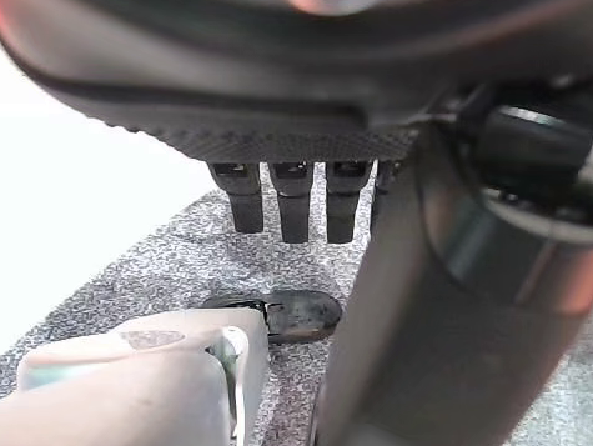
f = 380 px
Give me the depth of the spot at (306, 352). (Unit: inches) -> 19.4 inches
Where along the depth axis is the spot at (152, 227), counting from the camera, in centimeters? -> 51.2 centimeters
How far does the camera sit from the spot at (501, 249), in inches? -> 2.0 inches
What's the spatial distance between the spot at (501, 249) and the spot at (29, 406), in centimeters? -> 11.8 centimeters
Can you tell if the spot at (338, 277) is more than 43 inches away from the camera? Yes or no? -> no
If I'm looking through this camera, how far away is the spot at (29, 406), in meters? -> 0.098 meters
